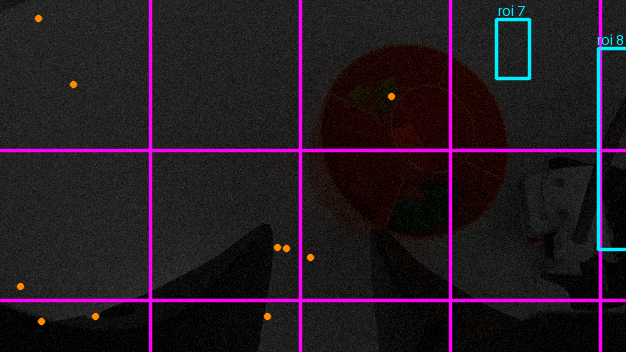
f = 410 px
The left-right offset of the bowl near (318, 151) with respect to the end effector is 9 millimetres left.
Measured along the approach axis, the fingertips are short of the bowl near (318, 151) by 126 millimetres.
